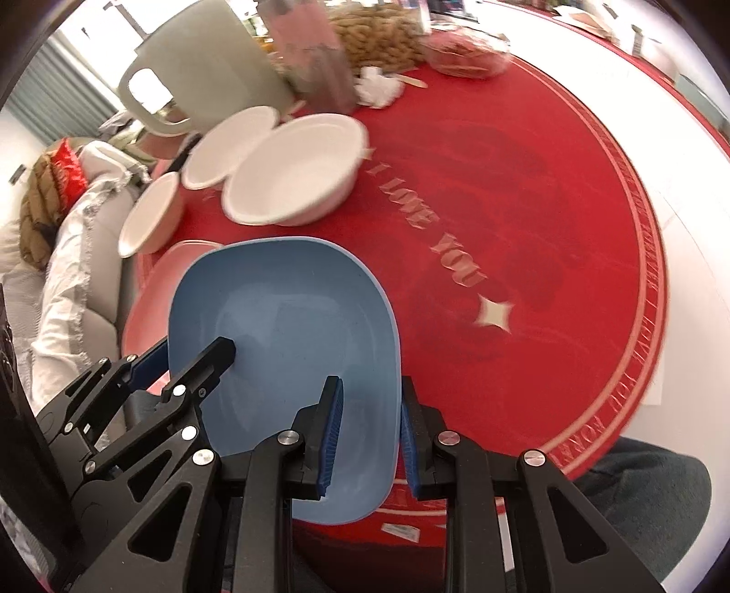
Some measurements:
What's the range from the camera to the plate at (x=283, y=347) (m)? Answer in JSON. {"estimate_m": 0.141}
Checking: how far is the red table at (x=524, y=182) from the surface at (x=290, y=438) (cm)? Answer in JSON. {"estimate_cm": 24.2}
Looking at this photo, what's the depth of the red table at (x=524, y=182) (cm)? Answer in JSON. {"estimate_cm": 19.1}
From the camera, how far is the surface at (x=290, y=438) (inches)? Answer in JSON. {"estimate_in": 3.1}
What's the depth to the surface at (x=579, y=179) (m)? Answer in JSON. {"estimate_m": 0.178}
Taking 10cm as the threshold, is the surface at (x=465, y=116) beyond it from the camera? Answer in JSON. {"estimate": true}
